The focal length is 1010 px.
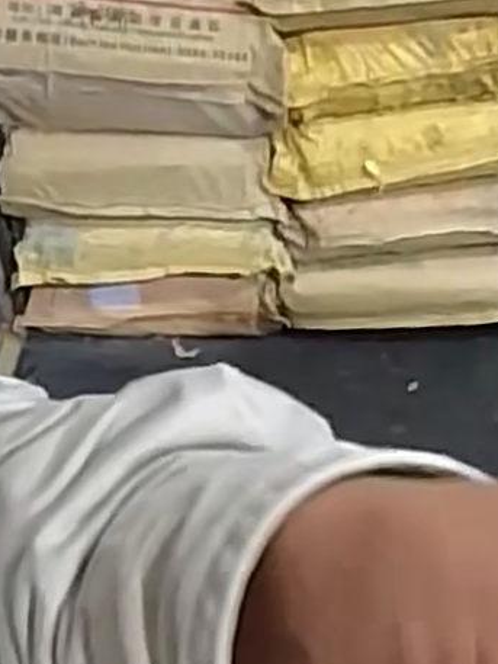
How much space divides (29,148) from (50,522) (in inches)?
50.89

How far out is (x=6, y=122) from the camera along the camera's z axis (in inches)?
56.65

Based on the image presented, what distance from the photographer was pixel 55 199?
1450 mm

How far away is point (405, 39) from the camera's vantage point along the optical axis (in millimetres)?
1362

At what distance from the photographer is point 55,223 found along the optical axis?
1480mm

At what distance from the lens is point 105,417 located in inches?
8.49

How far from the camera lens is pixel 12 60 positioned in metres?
1.355

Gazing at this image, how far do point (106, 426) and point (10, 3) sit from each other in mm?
1230

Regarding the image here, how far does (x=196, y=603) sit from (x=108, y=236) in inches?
54.09

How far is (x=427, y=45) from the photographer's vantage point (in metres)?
1.362

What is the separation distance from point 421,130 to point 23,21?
567 millimetres

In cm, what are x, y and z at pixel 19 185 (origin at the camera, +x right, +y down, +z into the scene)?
(-32.7, -21.1, 144.2)

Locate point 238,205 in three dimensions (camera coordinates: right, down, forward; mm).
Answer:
(-15, -187, 1475)

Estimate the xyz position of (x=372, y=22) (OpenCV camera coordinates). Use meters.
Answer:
(0.168, -0.423, 1.346)

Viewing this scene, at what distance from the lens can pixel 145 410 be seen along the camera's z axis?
0.214 meters

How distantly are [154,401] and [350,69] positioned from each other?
123.7 centimetres

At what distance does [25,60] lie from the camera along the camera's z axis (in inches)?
53.02
